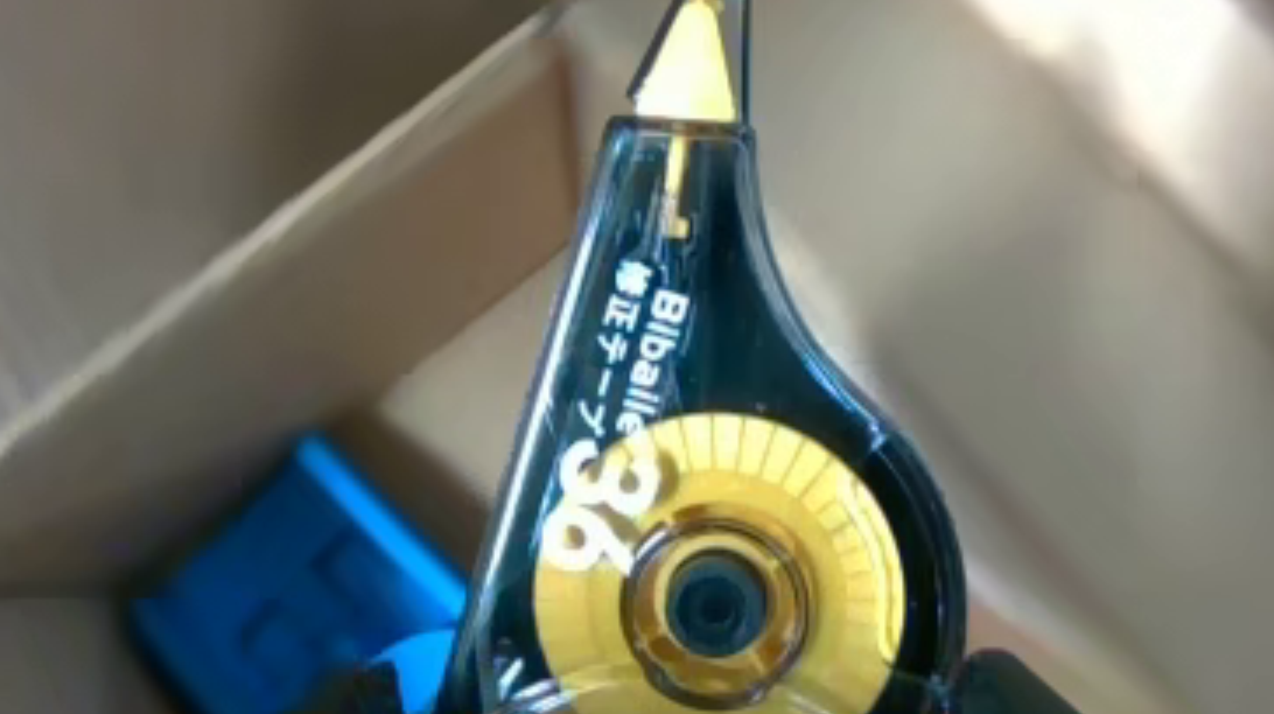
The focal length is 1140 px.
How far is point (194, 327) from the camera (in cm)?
16.8
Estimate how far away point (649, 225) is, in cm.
8.6
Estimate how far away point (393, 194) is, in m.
0.177
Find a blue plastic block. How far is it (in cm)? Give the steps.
Pixel: (320, 579)
Endpoints: (194, 709), (396, 515)
Size in pixels = √((396 − 194)² + (709 − 515)²) = 280 px
Real size ≈ 5.5 cm
Distance from the camera = focal length × real size / size in pixels = 1140 × 5.5 / 280 = 22.4 cm
